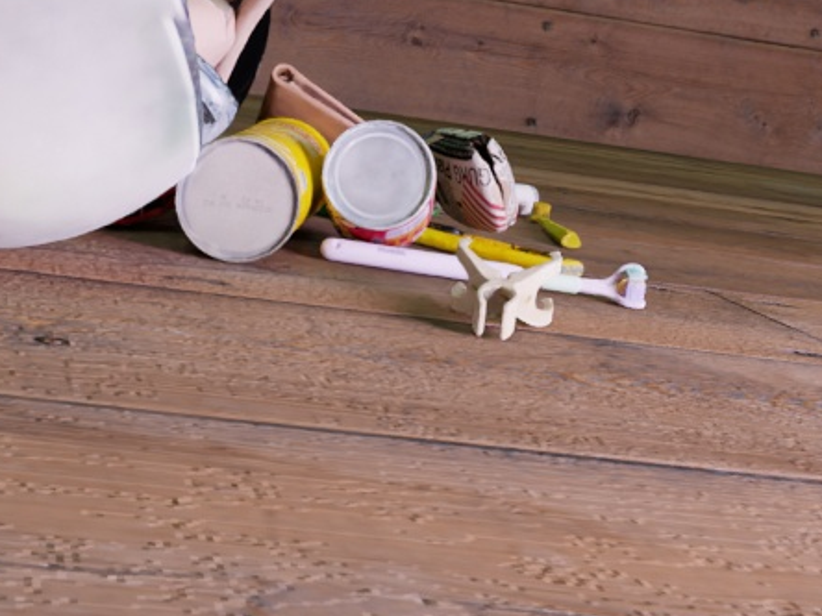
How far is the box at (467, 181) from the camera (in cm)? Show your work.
Opposite edges: (473, 130), (473, 231)
Actual size across the view ≈ 6.8 cm
Size in pixels = 231 − 130 = 101 px
Focal length ≈ 1700 px
Distance = focal length × actual size / size in pixels = 1700 × 6.8 / 101 = 114.5 cm
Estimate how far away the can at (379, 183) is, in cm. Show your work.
Opposite edges: (380, 120), (380, 244)
Actual size across the view ≈ 7.5 cm
Size in pixels = 244 − 120 = 124 px
Distance = focal length × actual size / size in pixels = 1700 × 7.5 / 124 = 102.8 cm
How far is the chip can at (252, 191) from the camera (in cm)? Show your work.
Opposite edges: (175, 190), (319, 190)
Actual size across the view ≈ 8.6 cm
Size in pixels = 319 − 175 = 144 px
Distance = focal length × actual size / size in pixels = 1700 × 8.6 / 144 = 101.5 cm
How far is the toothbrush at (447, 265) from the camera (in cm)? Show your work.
Opposite edges: (323, 257), (647, 286)
Actual size across the view ≈ 18.8 cm
Size in pixels = √((647 − 323)² + (286 − 257)²) = 325 px
Distance = focal length × actual size / size in pixels = 1700 × 18.8 / 325 = 98.3 cm
